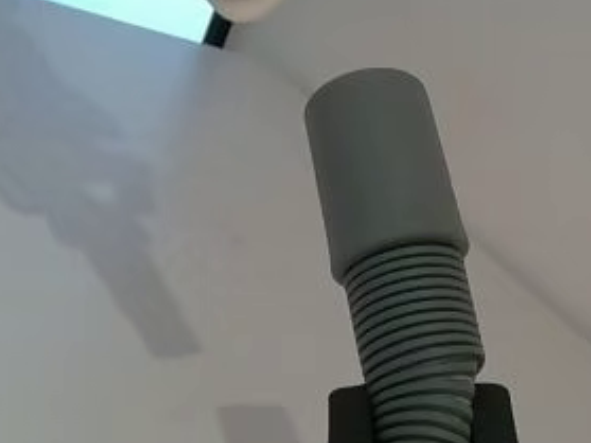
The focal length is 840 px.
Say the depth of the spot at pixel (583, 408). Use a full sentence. The distance from the camera to the spot at pixel (583, 408) is 38.9 centimeters.
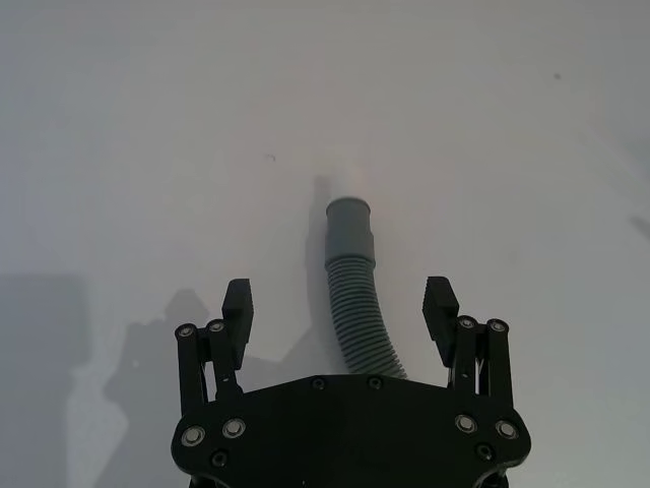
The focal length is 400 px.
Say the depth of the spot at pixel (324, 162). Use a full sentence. The distance from the camera to the spot at pixel (324, 162) is 24.0 centimeters.
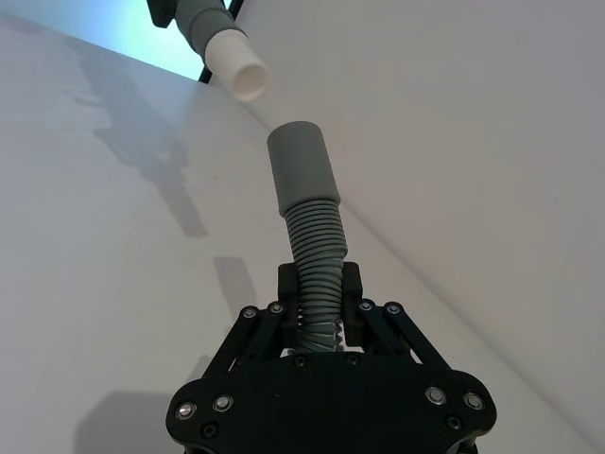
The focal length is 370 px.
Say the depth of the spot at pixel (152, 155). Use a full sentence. The distance from the camera to the spot at pixel (152, 155) is 35.8 centimeters.
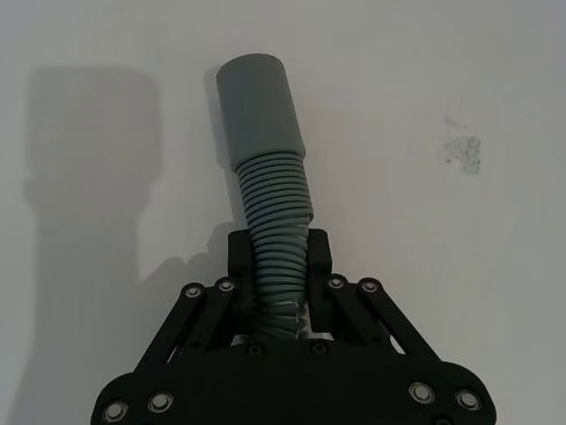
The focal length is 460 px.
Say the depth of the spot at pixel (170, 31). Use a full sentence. The distance from the camera to the spot at pixel (170, 31) is 17.4 centimeters.
